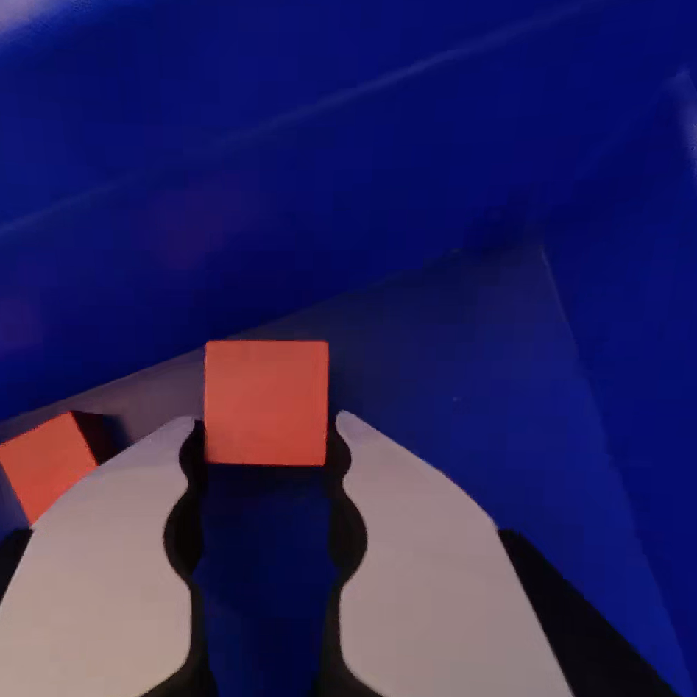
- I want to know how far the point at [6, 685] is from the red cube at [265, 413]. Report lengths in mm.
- I get 72 millimeters.
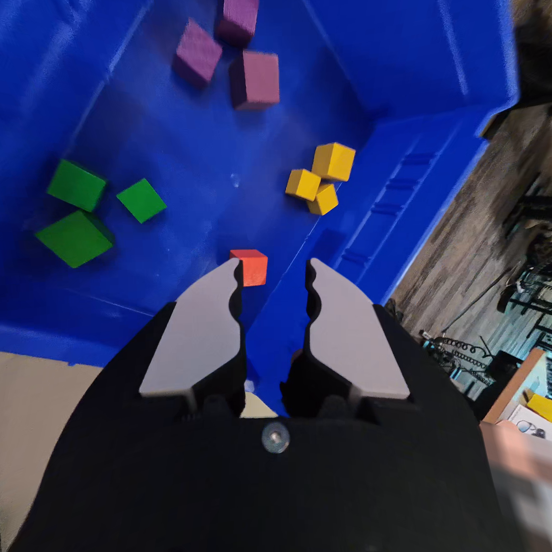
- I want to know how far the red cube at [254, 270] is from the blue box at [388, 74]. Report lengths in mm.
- I get 187 millimeters.
